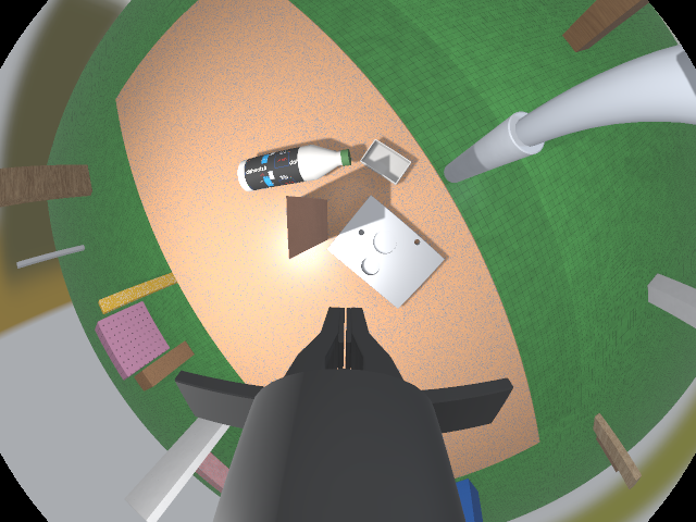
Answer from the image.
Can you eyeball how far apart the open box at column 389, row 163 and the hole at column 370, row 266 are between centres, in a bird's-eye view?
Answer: 0.20 m.
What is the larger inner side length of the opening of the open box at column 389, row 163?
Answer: 0.07 m.
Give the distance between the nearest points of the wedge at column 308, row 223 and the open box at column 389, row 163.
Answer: 0.10 m.
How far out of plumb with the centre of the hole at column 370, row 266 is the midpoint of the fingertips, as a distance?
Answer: 0.05 m.
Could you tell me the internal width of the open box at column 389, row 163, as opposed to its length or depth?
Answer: 0.05 m.
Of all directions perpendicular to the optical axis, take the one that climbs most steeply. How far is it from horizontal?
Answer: 16 degrees.
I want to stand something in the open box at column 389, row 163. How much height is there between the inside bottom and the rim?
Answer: 0.02 m.
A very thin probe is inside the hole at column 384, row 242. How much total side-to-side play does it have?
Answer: 0.04 m.
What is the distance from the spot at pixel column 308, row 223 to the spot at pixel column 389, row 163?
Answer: 0.19 m.
